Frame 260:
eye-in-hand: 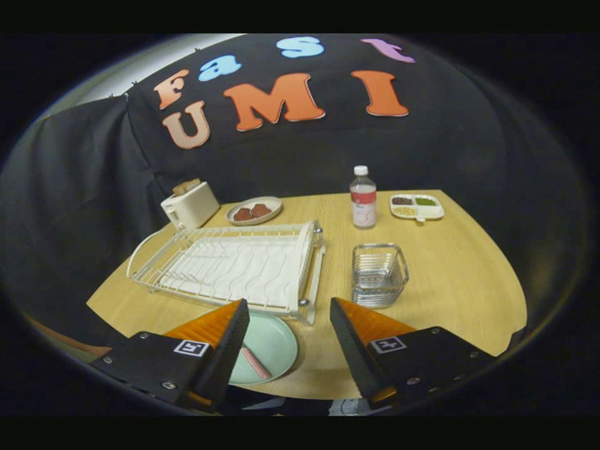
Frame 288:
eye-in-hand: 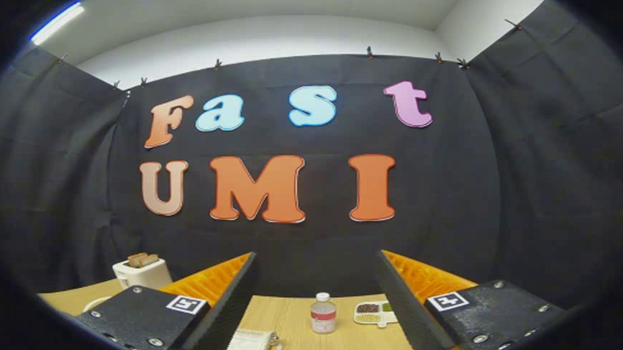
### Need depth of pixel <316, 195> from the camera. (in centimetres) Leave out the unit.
77

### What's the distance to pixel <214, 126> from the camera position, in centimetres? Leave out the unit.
85

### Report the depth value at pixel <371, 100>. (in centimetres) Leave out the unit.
86

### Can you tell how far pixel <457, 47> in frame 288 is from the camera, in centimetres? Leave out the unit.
176

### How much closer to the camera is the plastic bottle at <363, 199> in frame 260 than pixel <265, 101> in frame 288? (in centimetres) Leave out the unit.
42

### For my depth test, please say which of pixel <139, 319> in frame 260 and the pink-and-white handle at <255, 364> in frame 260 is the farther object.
pixel <139, 319> in frame 260

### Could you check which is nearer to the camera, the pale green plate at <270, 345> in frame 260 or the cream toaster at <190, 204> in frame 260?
pale green plate

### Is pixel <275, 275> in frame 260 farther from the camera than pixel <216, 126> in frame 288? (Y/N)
N.

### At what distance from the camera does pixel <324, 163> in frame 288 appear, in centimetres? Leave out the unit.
80

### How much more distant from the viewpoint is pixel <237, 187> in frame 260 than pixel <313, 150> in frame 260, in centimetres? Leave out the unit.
14

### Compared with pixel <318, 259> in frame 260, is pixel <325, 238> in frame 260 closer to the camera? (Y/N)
N.

